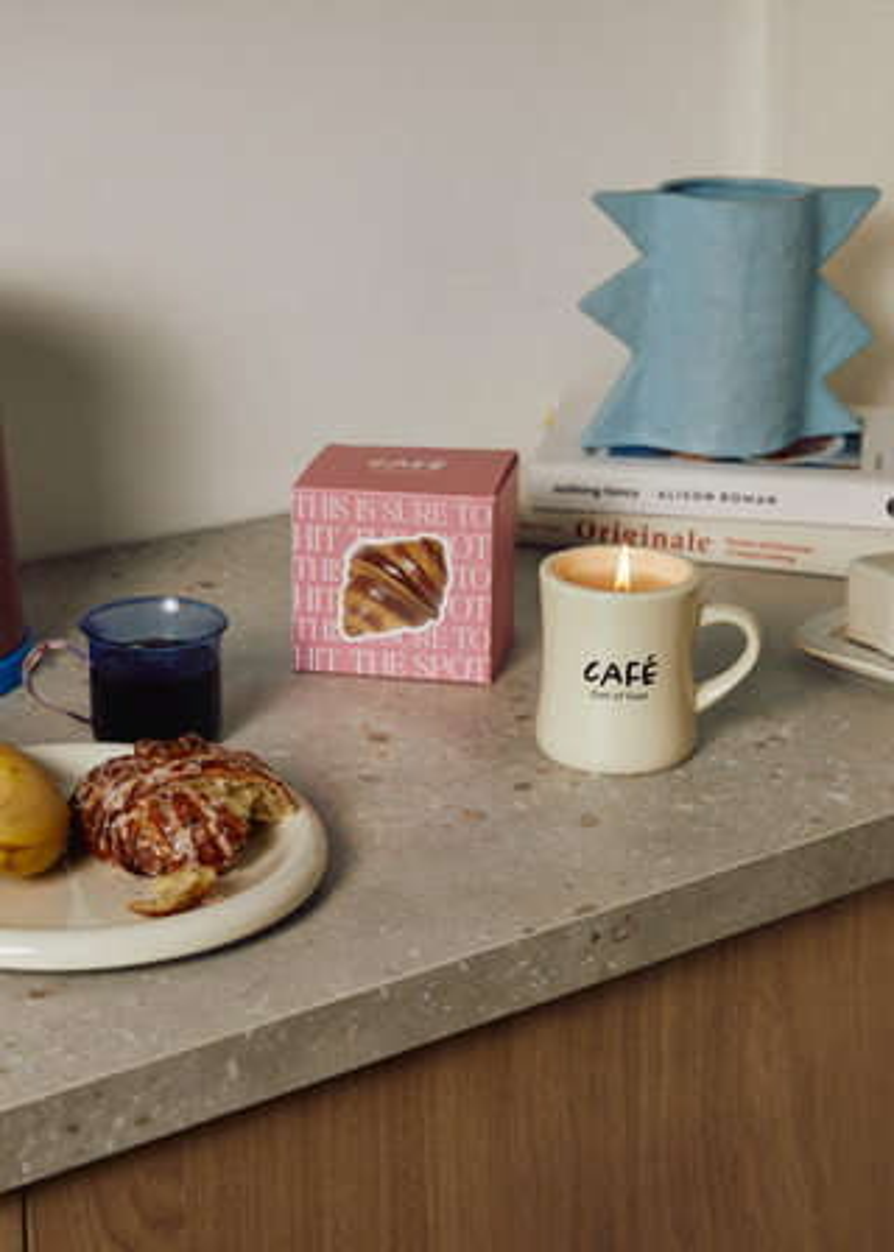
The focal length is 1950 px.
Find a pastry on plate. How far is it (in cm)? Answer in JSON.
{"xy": [177, 809], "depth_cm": 87.1}
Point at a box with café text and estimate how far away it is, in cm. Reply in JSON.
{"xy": [403, 563], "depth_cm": 106.5}
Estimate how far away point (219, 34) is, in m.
1.251
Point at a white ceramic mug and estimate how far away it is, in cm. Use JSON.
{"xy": [627, 660], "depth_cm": 95.6}
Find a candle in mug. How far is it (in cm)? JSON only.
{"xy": [616, 577], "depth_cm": 101.5}
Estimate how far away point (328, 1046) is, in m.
0.816
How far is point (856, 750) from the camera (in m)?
1.008
